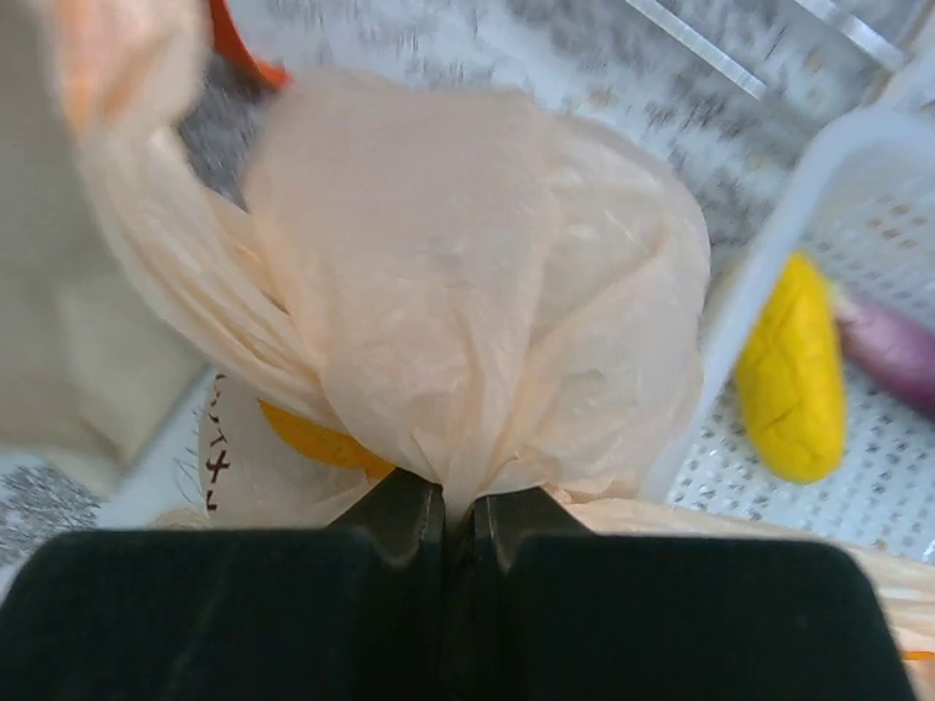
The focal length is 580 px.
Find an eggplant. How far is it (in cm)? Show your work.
Location: (891, 351)
Edge pixels: (872, 379), (909, 317)
Size in pixels = sqrt((909 - 872)^2 + (379 - 317)^2) = 72 px
True size: about 3.5 cm
Depth = focal length * true size / size in pixels = 580 * 3.5 / 72 = 28.2 cm
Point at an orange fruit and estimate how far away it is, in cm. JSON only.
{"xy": [314, 438], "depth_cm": 13.6}
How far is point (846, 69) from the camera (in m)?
0.33
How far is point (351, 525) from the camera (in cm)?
8.0
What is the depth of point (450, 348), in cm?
9.5
